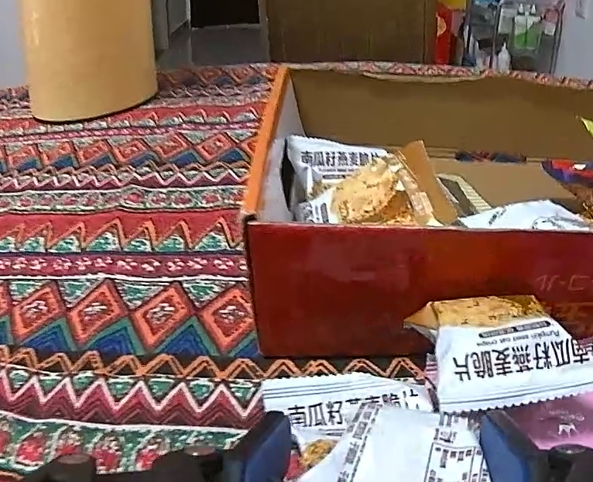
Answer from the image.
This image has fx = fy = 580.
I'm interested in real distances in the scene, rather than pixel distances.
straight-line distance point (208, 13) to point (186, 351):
482.7 cm.
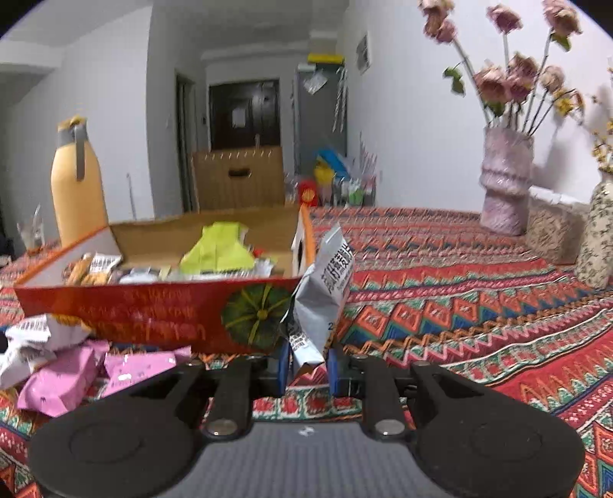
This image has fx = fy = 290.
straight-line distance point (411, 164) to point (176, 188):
281.8 cm.
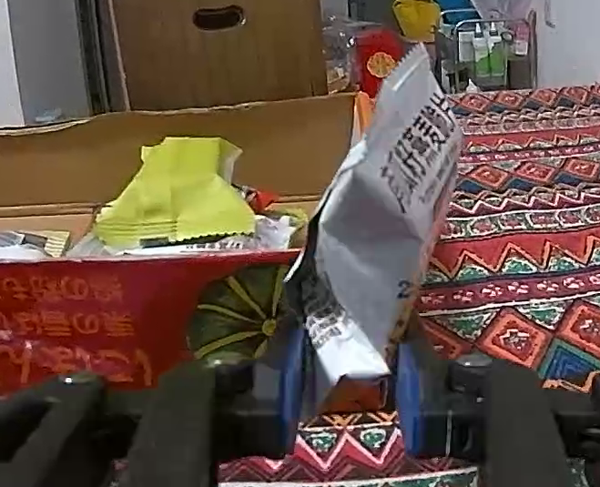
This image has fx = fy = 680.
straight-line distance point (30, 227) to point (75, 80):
319.3 cm.
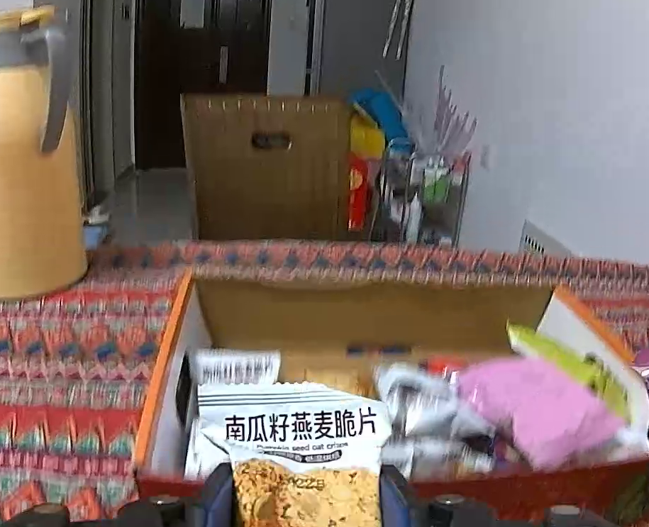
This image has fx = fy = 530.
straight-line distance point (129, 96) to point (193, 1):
102.9 cm.
